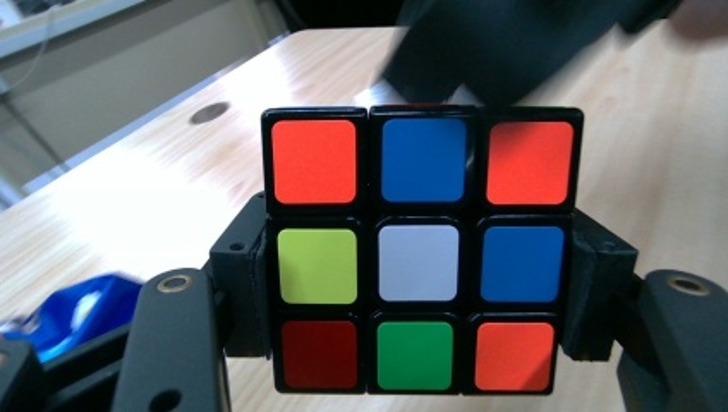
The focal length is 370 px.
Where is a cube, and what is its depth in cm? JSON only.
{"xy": [418, 249], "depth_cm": 7.7}
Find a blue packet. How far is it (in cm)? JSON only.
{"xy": [72, 313], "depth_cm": 19.4}
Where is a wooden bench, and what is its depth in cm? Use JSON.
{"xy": [129, 172], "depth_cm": 37.5}
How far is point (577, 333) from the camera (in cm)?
7.3
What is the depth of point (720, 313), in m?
0.059
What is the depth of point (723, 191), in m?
0.190
